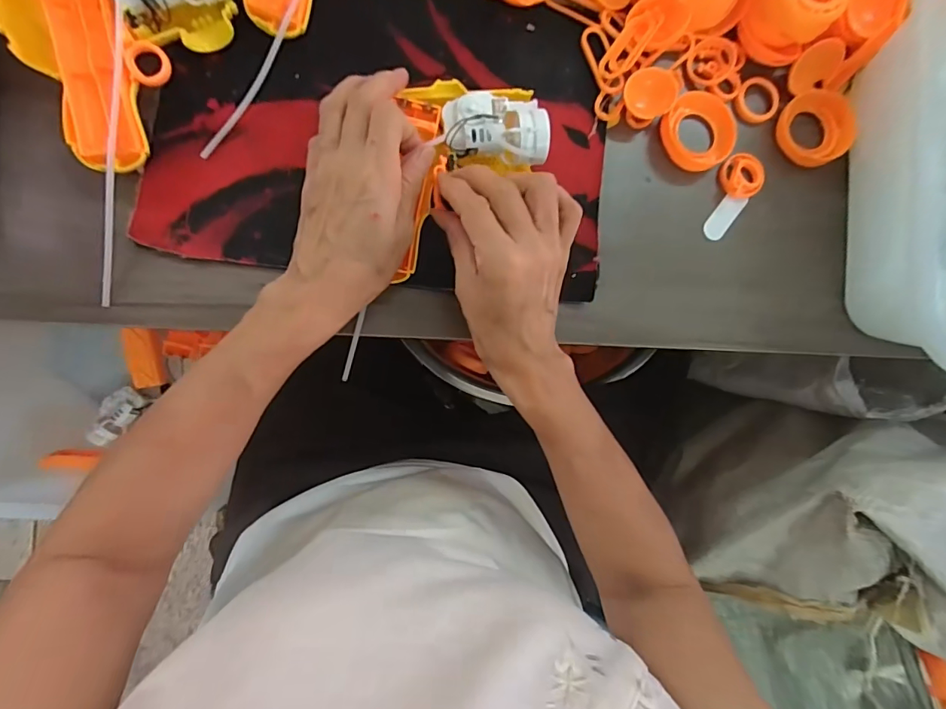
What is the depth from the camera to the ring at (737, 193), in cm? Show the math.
Edge pixels: (760, 161), (703, 233)
Actual span across the view ≈ 7.2 cm
Apparent span = √((760 − 703)² + (233 − 161)²) = 92 px
Focal length ≈ 460 px
Distance = focal length × actual span ÷ apparent span = 460 × 7.2 ÷ 92 = 36.0 cm
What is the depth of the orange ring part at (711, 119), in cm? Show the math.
Edge pixels: (698, 90), (698, 173)
Actual span across the view ≈ 6.3 cm
Apparent span = 173 − 90 = 83 px
Distance = focal length × actual span ÷ apparent span = 460 × 6.3 ÷ 83 = 34.9 cm
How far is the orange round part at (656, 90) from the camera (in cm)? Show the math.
Edge pixels: (623, 92), (679, 92)
Actual span across the view ≈ 4.3 cm
Apparent span = 679 − 623 = 56 px
Distance = focal length × actual span ÷ apparent span = 460 × 4.3 ÷ 56 = 35.3 cm
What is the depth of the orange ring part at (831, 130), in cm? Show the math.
Edge pixels: (774, 129), (856, 129)
Actual span across the view ≈ 6.5 cm
Apparent span = 856 − 774 = 82 px
Distance = focal length × actual span ÷ apparent span = 460 × 6.5 ÷ 82 = 36.5 cm
